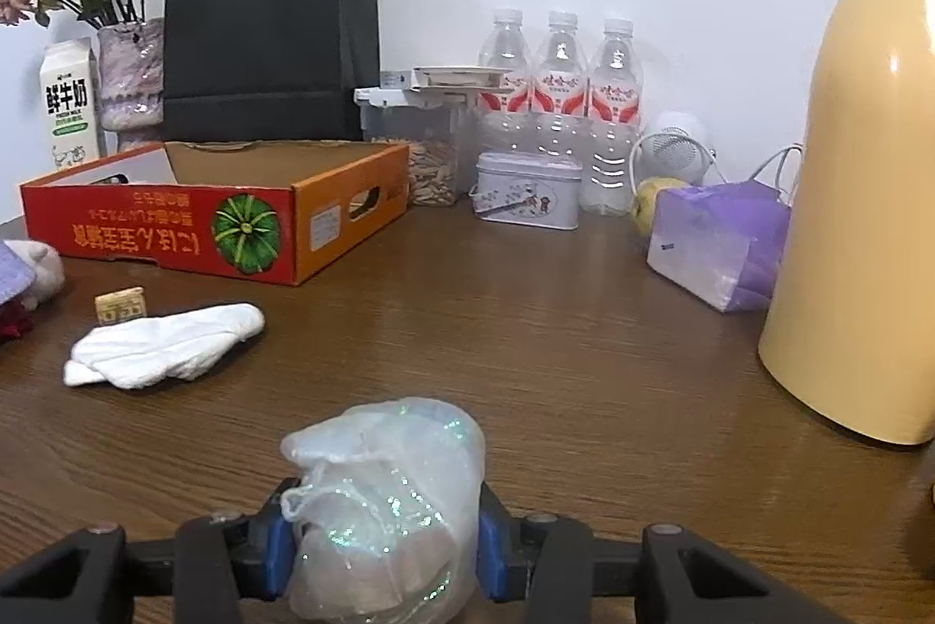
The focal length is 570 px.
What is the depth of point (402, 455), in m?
0.121
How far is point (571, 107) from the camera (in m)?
0.540
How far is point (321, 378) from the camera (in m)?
0.282
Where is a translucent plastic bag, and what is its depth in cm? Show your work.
Location: (384, 508)
Endpoints: (289, 520), (477, 520)
Span in pixels = 477 - 289 = 188 px
Physical span ≈ 3.9 cm
Distance = focal length · physical span / span in pixels = 570 · 3.9 / 188 = 11.8 cm
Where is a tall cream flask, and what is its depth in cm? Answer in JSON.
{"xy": [860, 201], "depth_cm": 19.8}
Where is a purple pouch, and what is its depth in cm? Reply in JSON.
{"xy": [716, 239], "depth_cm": 35.2}
